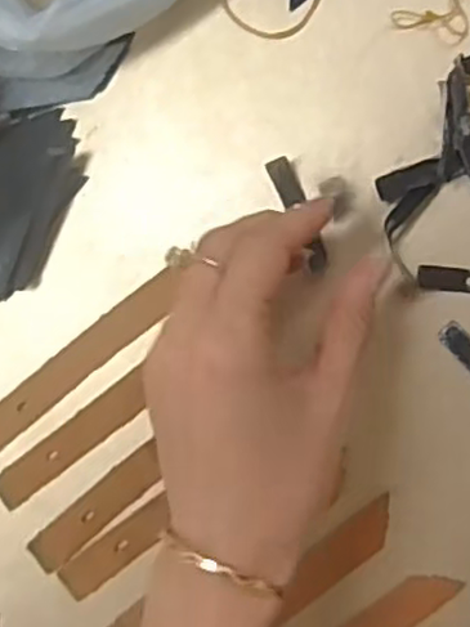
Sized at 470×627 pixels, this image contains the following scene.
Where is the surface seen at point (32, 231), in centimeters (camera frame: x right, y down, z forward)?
(-9.0, -3.7, 38.0)

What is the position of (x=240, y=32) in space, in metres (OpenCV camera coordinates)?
(0.002, -0.125, 0.367)

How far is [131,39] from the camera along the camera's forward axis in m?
0.381

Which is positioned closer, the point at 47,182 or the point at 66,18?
the point at 66,18

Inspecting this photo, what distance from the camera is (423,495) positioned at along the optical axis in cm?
36.8

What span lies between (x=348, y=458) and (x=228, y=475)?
99mm

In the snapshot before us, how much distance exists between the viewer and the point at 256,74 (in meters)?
0.367

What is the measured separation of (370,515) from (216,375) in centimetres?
12.9

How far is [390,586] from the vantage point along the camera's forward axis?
0.371 metres

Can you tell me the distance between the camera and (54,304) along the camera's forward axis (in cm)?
39.5

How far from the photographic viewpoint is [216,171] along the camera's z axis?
375 millimetres

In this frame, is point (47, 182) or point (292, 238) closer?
point (292, 238)

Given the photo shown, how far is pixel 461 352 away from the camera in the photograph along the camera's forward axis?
360 mm

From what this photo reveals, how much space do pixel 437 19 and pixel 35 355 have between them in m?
0.235

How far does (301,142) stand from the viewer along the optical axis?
369 millimetres

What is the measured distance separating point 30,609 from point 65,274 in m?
0.147

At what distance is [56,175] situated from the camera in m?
0.376

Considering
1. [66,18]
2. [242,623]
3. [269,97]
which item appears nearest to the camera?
[242,623]

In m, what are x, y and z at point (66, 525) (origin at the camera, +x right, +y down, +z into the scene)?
(-0.074, 0.092, 0.396)

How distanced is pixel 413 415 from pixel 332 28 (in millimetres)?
171

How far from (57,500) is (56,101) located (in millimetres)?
180

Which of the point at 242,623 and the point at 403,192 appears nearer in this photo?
the point at 242,623

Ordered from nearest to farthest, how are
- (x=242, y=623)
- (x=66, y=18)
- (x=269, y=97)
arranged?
(x=242, y=623) < (x=66, y=18) < (x=269, y=97)
